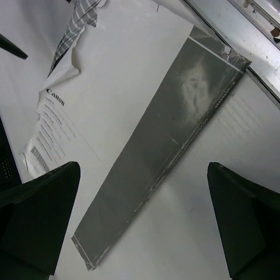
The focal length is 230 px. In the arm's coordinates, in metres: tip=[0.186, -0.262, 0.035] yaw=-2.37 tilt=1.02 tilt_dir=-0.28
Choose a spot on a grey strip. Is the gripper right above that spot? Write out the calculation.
Grey strip: pixel (162, 134)
Where the gripper would land: (176, 161)
Offset right in the picture ≈ -0.013 m
Offset up in the picture ≈ 0.021 m
Picture right, in the arm's axes = (cos(yaw), sin(yaw)) = (cos(-2.37), sin(-2.37)) = (-0.717, -0.697)
Picture up, in the arm's axes = (-sin(yaw), cos(yaw)) = (0.697, -0.717)
Move = offset right × picture right + offset up × picture up = -0.013 × (-0.717, -0.697) + 0.021 × (0.697, -0.717) = (0.024, -0.006) m
New position = tip + move = (0.186, -0.262) + (0.024, -0.006) = (0.210, -0.268) m
Distance to move = √(0.024² + (-0.006)²) = 0.025 m
Lined up (within 0.02 m)? 0.025 ≥ 0.02, so no
